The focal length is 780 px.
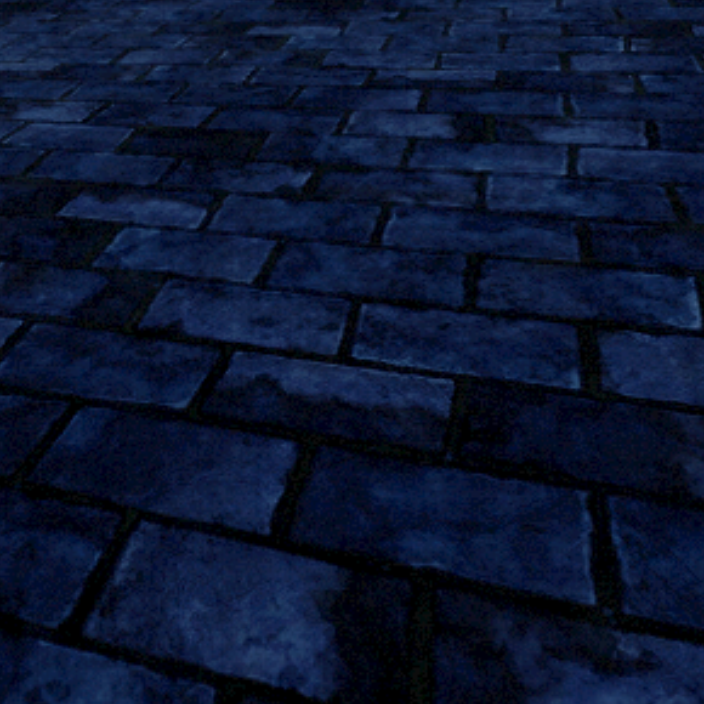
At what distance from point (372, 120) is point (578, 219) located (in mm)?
703

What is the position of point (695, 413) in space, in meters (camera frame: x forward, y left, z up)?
(1.20, -0.46, -0.08)

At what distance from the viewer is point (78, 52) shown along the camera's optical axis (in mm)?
2724

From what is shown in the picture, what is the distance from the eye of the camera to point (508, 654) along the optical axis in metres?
0.89

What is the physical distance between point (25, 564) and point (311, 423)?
1.44 ft

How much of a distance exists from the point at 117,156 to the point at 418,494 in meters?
1.32

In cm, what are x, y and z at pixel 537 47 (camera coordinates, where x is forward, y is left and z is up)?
(260, -58, 99)

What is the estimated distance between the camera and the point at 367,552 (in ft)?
3.21

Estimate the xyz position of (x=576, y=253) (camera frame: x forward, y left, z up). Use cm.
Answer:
(155, -41, 19)

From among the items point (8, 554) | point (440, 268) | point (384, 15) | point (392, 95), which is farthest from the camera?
point (384, 15)

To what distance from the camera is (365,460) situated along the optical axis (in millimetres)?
1099

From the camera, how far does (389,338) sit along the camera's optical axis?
1.32 meters

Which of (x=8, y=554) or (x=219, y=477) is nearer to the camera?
(x=8, y=554)

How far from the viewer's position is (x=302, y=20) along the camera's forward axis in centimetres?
297

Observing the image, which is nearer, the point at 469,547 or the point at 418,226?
the point at 469,547

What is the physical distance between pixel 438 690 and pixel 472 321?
0.66 meters

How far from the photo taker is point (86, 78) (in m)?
2.47

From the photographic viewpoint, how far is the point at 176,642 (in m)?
0.87

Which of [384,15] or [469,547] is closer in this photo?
[469,547]

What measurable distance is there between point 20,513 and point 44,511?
0.03 m

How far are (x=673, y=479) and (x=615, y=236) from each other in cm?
64

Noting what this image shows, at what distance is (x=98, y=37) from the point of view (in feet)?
9.44

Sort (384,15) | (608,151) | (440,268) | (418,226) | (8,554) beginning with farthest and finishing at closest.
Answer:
1. (384,15)
2. (608,151)
3. (418,226)
4. (440,268)
5. (8,554)
